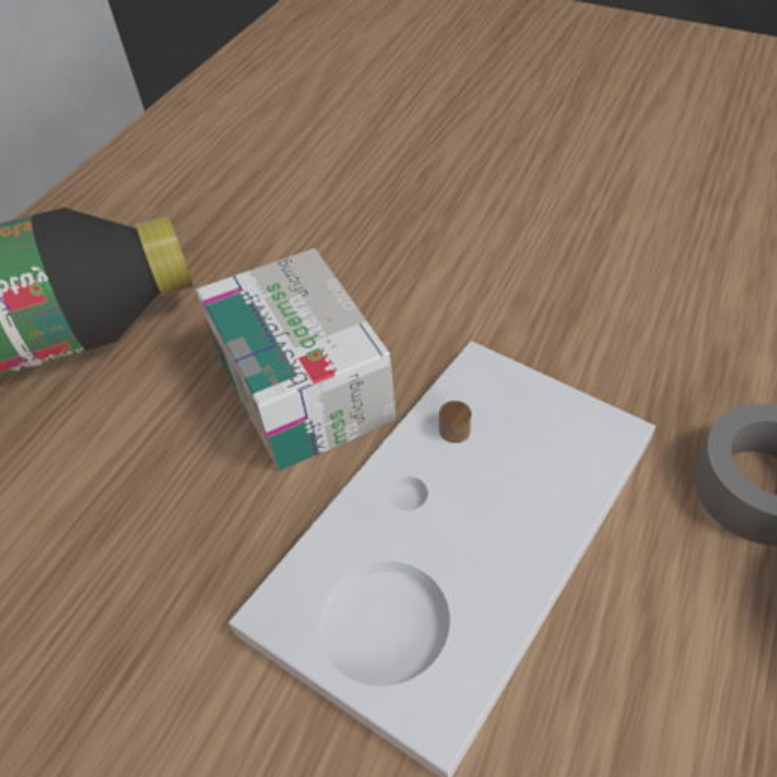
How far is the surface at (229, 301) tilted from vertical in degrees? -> Around 90°
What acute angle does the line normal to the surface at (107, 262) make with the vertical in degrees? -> Around 53°
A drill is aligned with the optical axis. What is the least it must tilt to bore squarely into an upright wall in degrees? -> Around 50°
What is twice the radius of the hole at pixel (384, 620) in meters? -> Around 0.040 m
